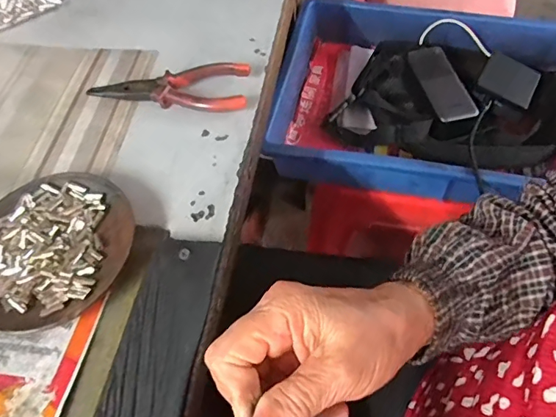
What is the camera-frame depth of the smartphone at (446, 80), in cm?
60.2
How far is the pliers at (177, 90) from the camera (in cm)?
42.2
